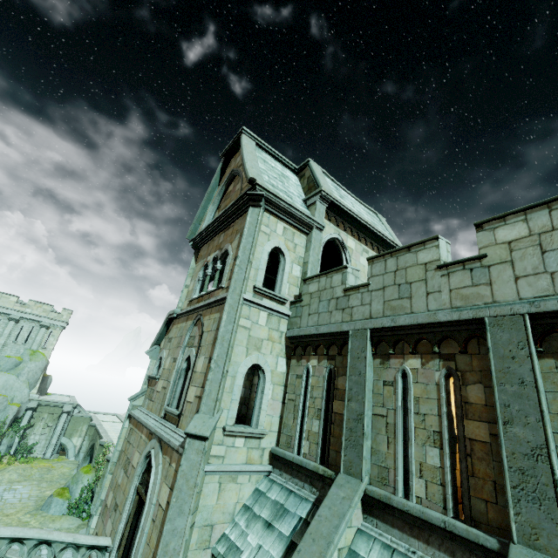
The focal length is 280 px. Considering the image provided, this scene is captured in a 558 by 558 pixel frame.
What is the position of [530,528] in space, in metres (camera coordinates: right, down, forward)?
(3.54, 3.52, 3.93)

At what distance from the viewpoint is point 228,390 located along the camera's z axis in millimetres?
8320

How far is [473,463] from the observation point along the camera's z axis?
4855 millimetres

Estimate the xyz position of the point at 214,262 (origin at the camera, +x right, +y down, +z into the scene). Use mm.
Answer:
(-2828, -712, 12312)

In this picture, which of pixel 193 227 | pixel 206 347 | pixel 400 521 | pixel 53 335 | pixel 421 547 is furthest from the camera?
pixel 53 335

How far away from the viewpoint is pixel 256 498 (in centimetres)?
779

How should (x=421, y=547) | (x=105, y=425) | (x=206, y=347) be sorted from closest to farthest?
(x=421, y=547), (x=206, y=347), (x=105, y=425)

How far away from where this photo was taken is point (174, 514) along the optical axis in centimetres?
664

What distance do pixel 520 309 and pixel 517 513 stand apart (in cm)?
311

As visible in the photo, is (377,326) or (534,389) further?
(377,326)

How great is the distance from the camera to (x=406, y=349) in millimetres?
6539

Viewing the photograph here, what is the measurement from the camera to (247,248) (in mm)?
9766

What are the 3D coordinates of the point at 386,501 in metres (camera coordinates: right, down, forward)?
(2.14, 4.43, 5.54)

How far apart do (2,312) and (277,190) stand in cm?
4031

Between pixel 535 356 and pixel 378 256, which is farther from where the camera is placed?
pixel 378 256

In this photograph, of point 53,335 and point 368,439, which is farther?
point 53,335

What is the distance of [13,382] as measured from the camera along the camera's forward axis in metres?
31.5

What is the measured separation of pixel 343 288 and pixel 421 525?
545cm

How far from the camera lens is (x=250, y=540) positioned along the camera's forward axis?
22.2 feet

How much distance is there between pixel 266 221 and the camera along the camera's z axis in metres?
10.7

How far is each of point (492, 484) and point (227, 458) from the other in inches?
243

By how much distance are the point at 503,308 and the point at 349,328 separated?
3.54 m

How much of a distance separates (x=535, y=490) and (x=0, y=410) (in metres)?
43.6
